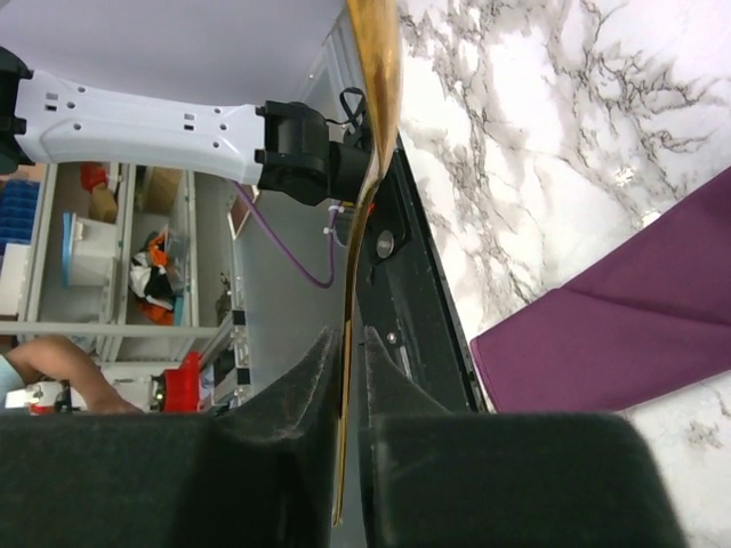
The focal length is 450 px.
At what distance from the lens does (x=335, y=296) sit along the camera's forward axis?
1.931 ft

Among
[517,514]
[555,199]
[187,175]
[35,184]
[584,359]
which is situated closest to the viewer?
[517,514]

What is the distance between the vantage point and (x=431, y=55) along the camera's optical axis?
18.25 inches

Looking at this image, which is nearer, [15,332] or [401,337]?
[401,337]

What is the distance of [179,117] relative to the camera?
1.301 feet

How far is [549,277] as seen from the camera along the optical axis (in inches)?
12.85

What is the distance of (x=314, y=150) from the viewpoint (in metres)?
0.447

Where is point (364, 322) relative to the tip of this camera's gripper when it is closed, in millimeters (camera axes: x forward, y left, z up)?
(371, -2, -34)

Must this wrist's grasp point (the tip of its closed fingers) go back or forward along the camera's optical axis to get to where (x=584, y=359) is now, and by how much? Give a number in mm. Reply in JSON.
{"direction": "forward", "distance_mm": 129}

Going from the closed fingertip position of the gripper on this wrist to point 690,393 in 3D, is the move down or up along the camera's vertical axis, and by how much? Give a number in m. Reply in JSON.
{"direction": "down", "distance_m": 0.045}

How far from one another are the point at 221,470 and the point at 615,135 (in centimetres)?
32.7

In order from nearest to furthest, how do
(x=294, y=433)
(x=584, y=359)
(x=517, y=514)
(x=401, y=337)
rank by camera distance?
(x=517, y=514) → (x=294, y=433) → (x=584, y=359) → (x=401, y=337)

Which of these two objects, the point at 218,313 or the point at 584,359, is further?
the point at 218,313

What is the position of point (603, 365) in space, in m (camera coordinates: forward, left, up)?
(0.268, -0.141, -0.054)

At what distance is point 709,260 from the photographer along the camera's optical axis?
229mm

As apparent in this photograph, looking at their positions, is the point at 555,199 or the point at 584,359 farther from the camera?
the point at 555,199

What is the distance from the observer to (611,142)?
295mm

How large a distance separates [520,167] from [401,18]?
279 mm

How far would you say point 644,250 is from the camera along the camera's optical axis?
258 mm

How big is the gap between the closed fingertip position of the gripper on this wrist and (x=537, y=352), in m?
0.200

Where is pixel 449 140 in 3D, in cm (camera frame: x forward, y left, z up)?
(43.1, -7.8, 13.0)

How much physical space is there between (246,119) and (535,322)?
0.312 metres

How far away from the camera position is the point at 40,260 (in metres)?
1.849

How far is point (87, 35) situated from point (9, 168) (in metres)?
0.349

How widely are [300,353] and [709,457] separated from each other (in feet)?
1.664

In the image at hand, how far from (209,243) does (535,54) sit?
228.0cm

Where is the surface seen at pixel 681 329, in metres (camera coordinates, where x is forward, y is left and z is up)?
(0.233, -0.165, -0.028)
